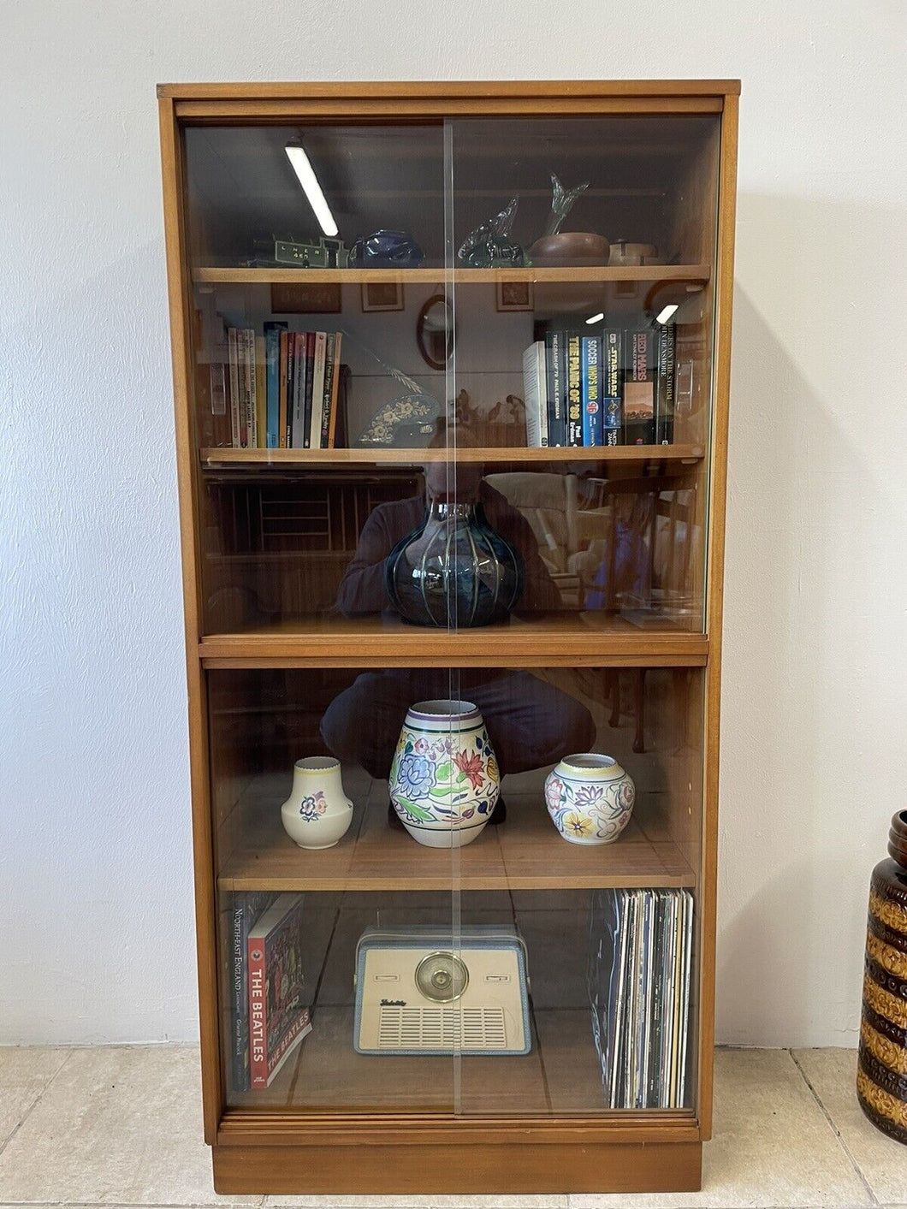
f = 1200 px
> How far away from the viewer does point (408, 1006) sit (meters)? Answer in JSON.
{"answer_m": 1.875}
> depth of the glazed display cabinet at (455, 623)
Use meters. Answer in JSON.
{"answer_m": 1.766}
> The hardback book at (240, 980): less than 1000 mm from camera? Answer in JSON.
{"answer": false}
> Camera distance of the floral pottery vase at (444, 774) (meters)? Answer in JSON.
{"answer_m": 1.818}
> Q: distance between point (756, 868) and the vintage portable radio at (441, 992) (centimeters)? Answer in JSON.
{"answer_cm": 62.2}
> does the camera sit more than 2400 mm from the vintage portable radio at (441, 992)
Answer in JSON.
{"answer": false}
